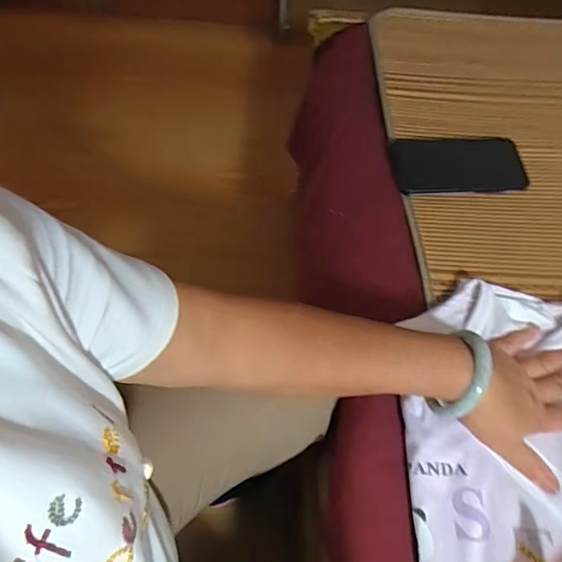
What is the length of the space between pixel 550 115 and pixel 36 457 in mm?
700

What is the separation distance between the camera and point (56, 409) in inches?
10.28

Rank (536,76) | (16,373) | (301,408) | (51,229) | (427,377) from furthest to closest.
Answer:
(536,76)
(301,408)
(427,377)
(51,229)
(16,373)

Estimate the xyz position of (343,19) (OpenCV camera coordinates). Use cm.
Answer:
(10.1, -42.7, 78.6)

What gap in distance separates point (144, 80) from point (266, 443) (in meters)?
1.182

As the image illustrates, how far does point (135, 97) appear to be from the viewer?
4.339 feet

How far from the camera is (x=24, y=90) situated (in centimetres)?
130.9

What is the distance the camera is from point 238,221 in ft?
3.798

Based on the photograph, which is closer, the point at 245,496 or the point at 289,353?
the point at 289,353

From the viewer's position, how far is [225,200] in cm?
117.8

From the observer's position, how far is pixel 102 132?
51.78 inches

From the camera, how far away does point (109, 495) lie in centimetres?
27.6

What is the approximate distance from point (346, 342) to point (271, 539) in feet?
1.647

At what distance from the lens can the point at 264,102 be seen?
1265 mm

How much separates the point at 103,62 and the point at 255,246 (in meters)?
0.744

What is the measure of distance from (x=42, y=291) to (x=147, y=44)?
1.371m

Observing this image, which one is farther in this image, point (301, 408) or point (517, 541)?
point (301, 408)

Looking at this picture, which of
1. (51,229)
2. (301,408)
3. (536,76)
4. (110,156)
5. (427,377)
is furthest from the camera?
(110,156)

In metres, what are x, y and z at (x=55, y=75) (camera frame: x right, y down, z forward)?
(-0.624, -0.570, 1.337)

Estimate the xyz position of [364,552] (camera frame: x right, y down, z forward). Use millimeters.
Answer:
(71, 231, 410)

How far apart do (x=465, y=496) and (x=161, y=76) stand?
129.4cm

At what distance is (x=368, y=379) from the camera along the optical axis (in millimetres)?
387

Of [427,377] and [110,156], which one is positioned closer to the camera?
[427,377]
